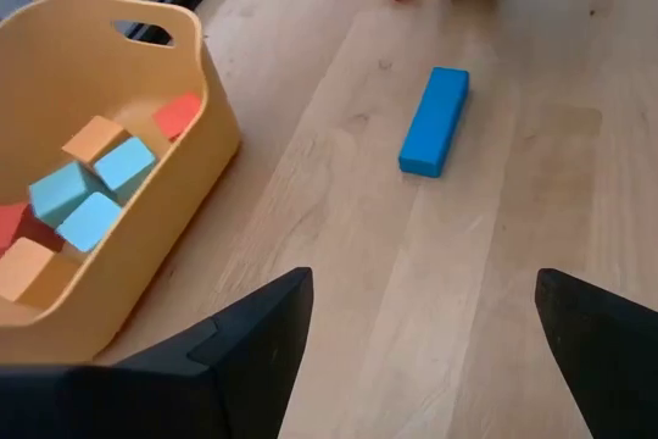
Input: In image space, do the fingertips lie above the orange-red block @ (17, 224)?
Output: no
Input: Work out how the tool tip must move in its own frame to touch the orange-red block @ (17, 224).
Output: 22.0 cm to the left, then 2.0 cm down, then 11.0 cm forward
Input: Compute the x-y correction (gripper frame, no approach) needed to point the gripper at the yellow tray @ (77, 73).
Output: 22.3 cm to the left, then 6.1 cm up
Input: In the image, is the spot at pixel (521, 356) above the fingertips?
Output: no
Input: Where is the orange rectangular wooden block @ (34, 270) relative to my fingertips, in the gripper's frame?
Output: 19.4 cm to the left, then 3.7 cm down, then 8.6 cm forward
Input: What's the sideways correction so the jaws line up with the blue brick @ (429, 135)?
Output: 1.3 cm to the right
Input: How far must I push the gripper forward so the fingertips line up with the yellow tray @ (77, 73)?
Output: 18.8 cm
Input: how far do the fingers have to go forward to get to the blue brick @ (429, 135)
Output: 13.8 cm
